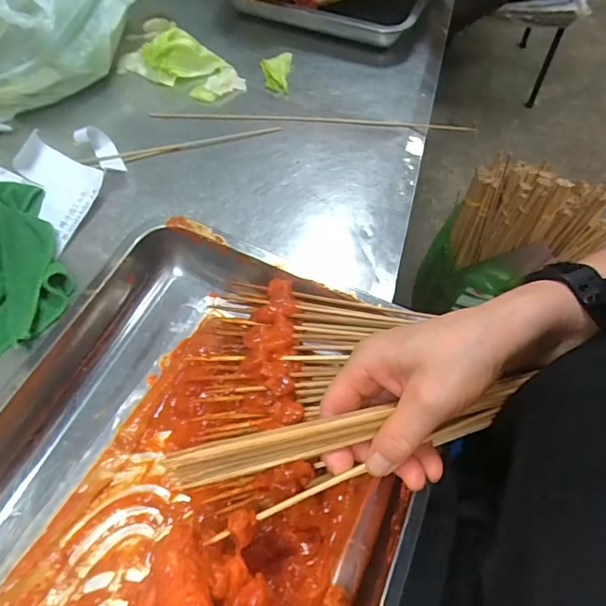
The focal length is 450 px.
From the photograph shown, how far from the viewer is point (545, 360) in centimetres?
27.8

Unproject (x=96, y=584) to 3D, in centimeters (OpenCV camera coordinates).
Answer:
(-13.2, 18.0, 31.7)

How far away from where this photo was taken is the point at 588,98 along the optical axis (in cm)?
137.7

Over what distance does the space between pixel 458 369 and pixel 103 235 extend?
378mm

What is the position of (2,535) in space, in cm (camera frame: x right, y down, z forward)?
(-20.1, 15.4, 32.9)

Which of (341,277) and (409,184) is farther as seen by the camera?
(409,184)

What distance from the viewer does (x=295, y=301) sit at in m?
0.372

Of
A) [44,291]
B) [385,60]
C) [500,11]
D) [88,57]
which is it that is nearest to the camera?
[44,291]

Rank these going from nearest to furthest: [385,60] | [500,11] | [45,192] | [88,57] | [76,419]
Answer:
[76,419]
[45,192]
[88,57]
[385,60]
[500,11]

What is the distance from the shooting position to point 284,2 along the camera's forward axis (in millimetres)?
587

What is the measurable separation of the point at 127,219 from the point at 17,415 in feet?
0.684

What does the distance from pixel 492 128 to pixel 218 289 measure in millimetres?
1282

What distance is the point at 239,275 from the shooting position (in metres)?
0.394

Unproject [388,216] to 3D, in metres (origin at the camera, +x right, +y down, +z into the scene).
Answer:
(0.089, -0.091, 0.455)

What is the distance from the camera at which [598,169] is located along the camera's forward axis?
1.277 meters

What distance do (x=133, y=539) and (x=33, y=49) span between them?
0.509 metres

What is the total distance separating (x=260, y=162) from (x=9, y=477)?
359 mm

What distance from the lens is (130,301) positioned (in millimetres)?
405

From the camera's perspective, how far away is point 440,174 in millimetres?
1313

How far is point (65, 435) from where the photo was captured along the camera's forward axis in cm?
36.2

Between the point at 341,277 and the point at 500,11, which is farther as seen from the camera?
the point at 500,11

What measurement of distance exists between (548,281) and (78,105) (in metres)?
0.581

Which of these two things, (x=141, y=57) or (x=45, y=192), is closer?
(x=45, y=192)
